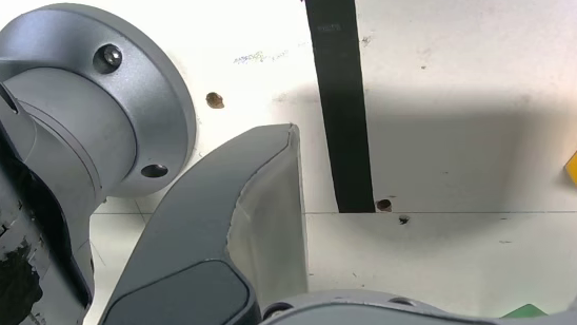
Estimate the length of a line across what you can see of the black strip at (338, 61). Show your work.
Real size ≈ 2.0 cm
Endpoints: (314, 65), (359, 58)
Apparent size = sqrt((359 - 314)^2 + (65 - 58)^2) = 46 px
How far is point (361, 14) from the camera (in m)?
0.166
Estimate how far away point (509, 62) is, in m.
0.167
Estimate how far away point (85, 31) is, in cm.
17.9
